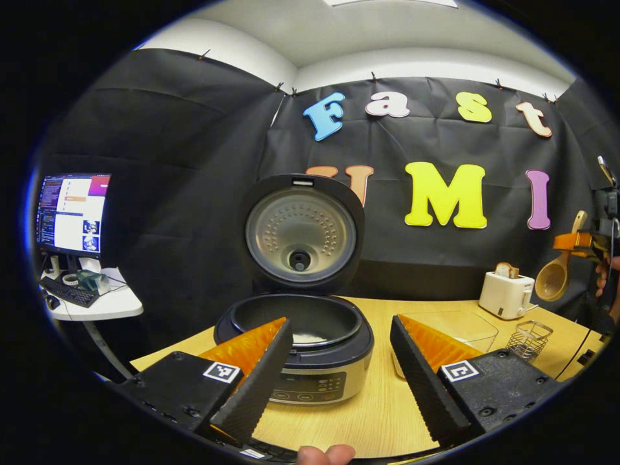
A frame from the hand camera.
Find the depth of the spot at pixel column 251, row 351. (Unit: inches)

3.8 inches

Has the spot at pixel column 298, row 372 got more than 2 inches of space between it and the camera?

yes

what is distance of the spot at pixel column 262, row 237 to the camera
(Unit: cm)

34.1 centimeters

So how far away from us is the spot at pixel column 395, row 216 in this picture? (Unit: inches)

28.3 inches

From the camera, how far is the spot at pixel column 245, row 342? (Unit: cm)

10.6 centimeters

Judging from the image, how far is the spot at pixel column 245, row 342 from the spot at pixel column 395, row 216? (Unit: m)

0.728 meters

